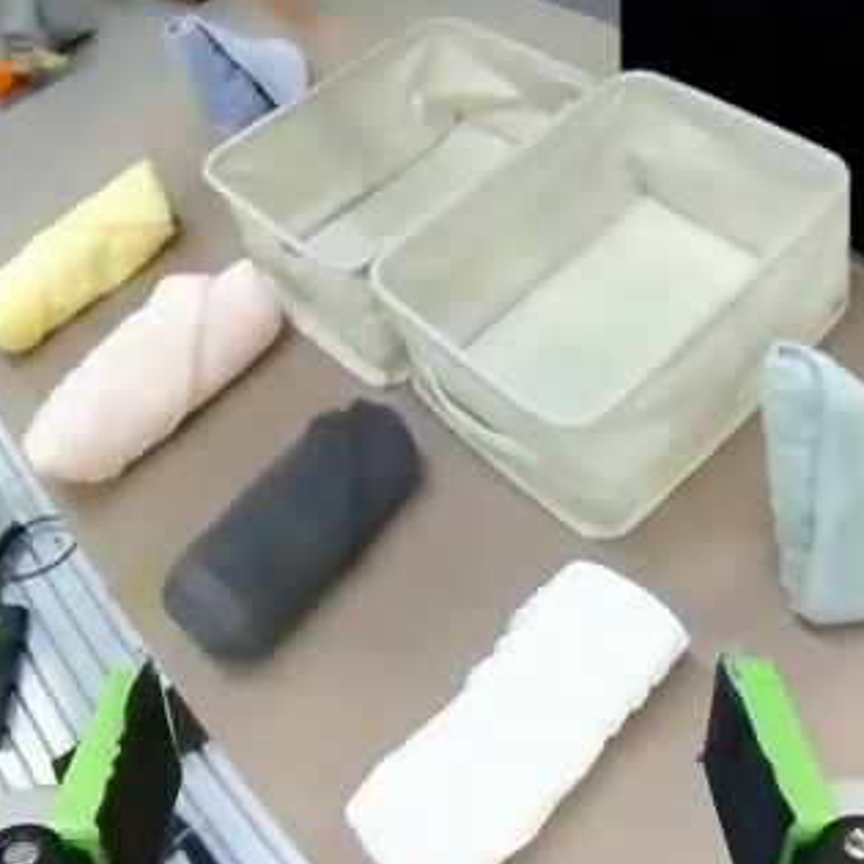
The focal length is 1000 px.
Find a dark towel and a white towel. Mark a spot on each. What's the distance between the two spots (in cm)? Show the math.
Dark towel: pixel (259, 571), depth ~ 63.5 cm
White towel: pixel (459, 799), depth ~ 51.1 cm
Offset in the image plane ~ 16.6 cm
Depth offset = 63.5 - 51.1 = 12.4 cm
Straight-line distance = sqrt(offset in the image plane**2 + depth offset**2) = sqrt(16.6**2 + 12.4**2) = 20.7 cm
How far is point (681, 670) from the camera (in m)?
0.59
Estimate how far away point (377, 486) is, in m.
0.68
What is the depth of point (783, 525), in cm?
54.5
